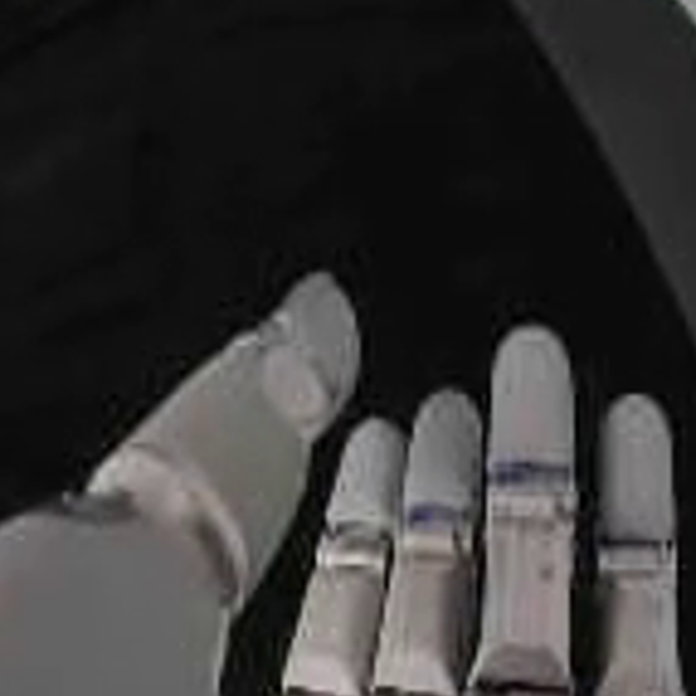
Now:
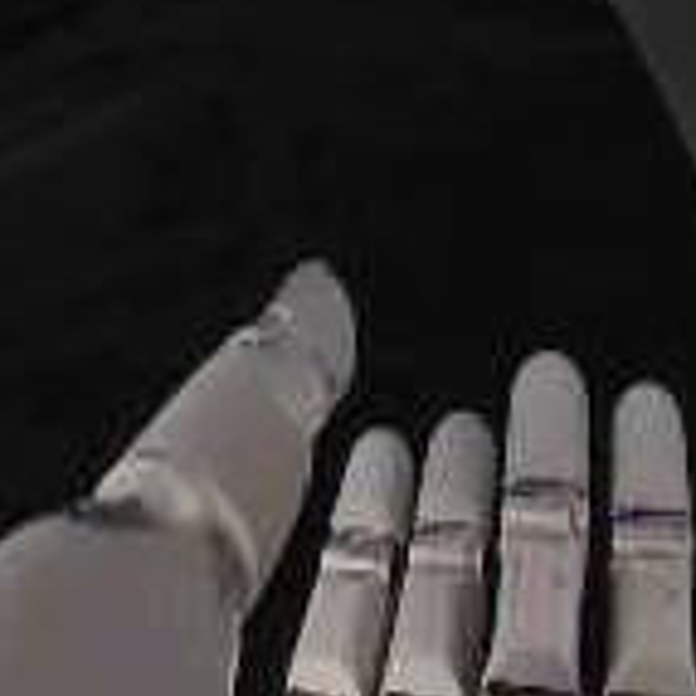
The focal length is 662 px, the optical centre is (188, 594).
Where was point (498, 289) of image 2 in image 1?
[427, 289]
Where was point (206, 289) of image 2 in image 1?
[144, 324]
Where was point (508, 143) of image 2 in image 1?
[428, 147]
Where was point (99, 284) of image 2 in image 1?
[40, 331]
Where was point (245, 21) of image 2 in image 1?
[168, 60]
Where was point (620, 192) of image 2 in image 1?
[540, 180]
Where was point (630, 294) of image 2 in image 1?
[555, 277]
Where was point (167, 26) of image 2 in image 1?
[93, 73]
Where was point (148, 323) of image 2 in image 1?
[89, 364]
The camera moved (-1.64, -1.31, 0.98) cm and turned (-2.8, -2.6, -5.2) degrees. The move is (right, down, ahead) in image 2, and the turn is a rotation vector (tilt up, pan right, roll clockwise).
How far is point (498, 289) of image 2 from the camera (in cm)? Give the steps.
Match in image 1: (427, 289)
Lens distortion: too large to triangulate
Estimated depth ~ 66.7 cm
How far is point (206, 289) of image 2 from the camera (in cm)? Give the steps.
Match in image 1: (144, 324)
Lens distortion: too large to triangulate
Estimated depth ~ 83.1 cm
